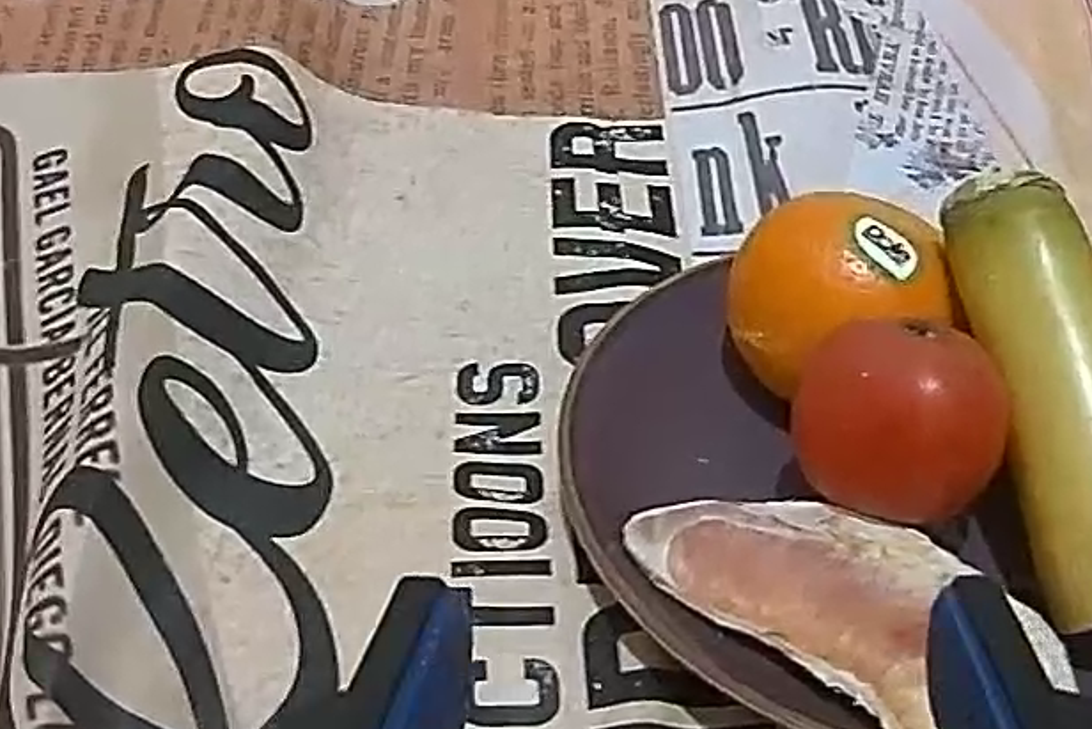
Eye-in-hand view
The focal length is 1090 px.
In a left-to-right scan of the image, is the printed newspaper-style cloth at (172, 336) met after or before the midpoint? Answer: Before.
If the goal is to get the tomato at (903, 415) farther from the photo's vertical midline, should I tap its left or right side? Answer: Left.
